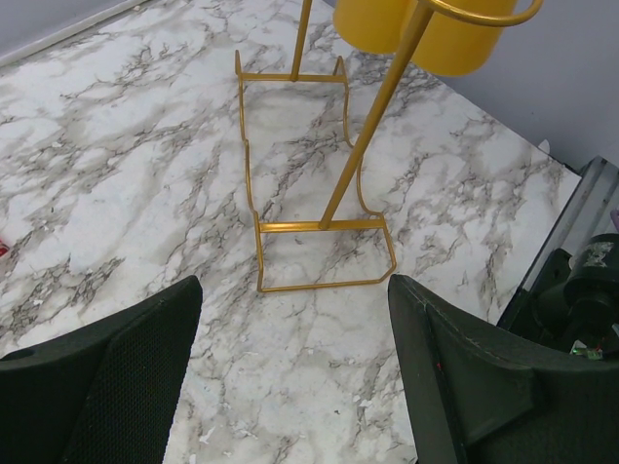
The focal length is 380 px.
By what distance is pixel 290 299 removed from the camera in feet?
1.434

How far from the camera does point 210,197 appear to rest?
48.0cm

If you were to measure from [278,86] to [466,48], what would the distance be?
33.9 cm

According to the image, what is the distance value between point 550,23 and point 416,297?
0.608 metres

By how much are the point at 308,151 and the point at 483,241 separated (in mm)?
269

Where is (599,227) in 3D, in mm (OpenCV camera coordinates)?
(429, -6, 553)

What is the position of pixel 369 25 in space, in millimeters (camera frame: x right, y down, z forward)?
(56, -190, 351)

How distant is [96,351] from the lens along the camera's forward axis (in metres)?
0.078

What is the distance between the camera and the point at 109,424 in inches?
3.19

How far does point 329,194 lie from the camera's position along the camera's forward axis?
0.509 m

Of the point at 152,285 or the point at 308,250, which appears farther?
the point at 308,250

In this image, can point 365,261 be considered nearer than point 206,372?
No

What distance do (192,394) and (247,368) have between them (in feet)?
0.190

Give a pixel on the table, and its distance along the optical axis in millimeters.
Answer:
[126, 192], 466 millimeters

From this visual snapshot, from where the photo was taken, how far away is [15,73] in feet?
1.712

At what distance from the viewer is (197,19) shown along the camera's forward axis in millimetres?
624

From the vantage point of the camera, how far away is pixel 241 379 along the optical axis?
1.283ft
